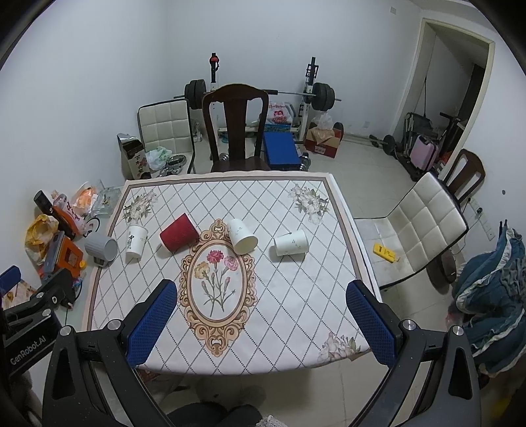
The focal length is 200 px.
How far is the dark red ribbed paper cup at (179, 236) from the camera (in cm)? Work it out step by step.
Real size ≈ 7.4 cm
Endpoints: (171, 223), (185, 245)
Apparent size = √((185 − 171)² + (245 − 223)²) = 26 px
Distance = focal length × real size ÷ apparent size = 200 × 7.4 ÷ 26 = 56.9 cm
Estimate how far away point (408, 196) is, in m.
0.906
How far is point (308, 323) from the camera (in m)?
0.466
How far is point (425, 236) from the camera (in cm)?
80.0
